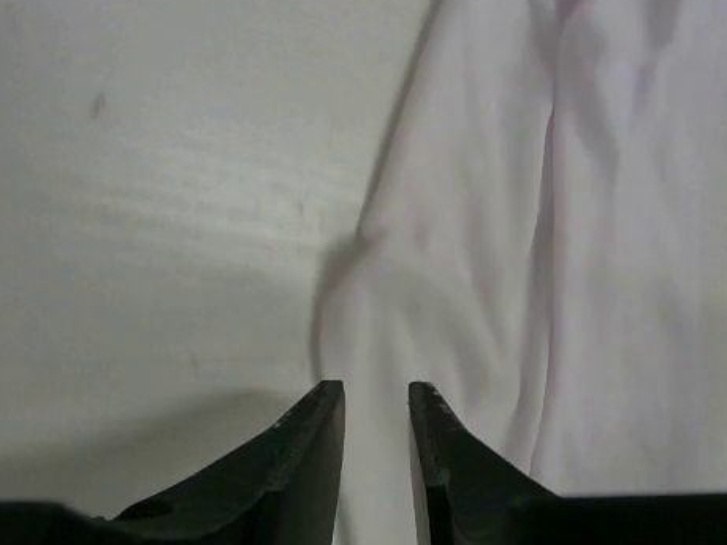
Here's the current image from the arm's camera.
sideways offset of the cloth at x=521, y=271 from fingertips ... 5.1 cm right
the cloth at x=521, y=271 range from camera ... 22.0 cm
